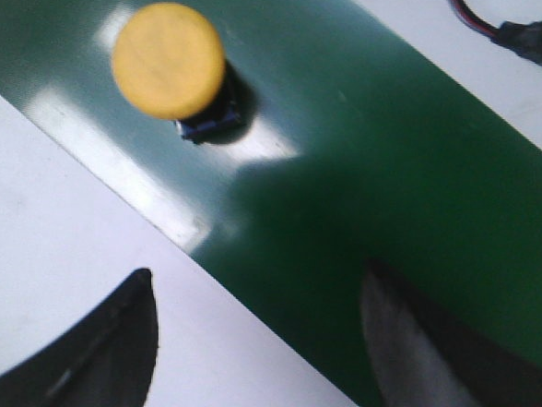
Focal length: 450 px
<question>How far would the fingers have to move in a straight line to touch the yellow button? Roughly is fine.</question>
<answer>80 millimetres away.</answer>
